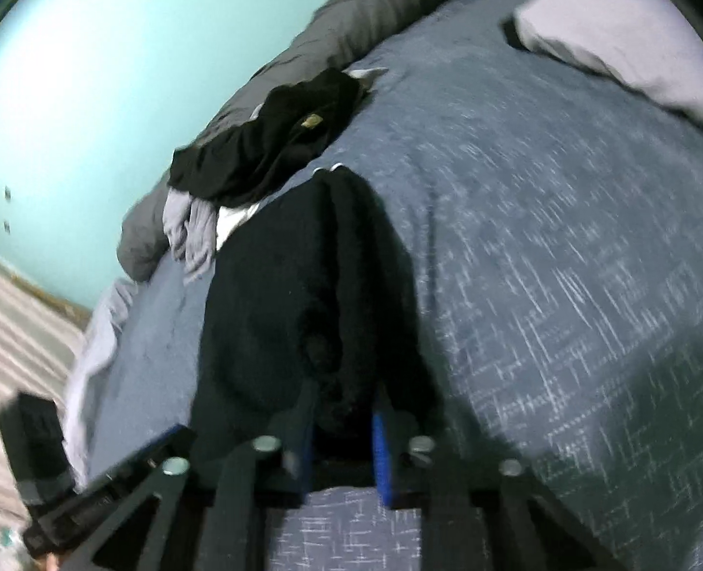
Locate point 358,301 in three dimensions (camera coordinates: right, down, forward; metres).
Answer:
(0.004, 0.009, 0.166)

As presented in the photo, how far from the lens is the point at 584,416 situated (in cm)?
8.0

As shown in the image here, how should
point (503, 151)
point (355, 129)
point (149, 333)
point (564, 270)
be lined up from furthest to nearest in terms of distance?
point (149, 333), point (355, 129), point (503, 151), point (564, 270)

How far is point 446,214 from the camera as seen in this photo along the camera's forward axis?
19.6 centimetres

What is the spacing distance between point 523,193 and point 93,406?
1.407m

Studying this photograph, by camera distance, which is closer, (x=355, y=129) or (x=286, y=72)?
(x=355, y=129)

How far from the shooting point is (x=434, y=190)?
0.712ft

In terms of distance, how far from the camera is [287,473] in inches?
2.65

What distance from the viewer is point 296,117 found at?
437 millimetres

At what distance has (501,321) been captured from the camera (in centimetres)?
13.2

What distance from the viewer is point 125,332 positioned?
0.985 m

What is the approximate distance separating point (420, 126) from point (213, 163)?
1.327ft

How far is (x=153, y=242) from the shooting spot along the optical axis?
0.952m

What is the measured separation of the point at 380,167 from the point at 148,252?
1061 mm

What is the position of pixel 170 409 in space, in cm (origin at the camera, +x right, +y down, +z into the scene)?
(-25.5, 17.0, 33.9)

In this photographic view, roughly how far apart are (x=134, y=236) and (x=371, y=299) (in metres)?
1.167

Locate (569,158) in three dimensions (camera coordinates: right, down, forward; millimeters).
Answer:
(139, -85, 142)

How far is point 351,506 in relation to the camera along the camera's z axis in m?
0.128

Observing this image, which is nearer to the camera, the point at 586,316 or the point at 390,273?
the point at 586,316

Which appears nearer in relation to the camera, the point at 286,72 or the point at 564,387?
the point at 564,387

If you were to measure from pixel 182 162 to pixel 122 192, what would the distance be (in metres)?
0.901

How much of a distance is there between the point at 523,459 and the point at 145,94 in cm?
146.0

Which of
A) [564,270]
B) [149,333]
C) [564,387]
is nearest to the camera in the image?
[564,387]
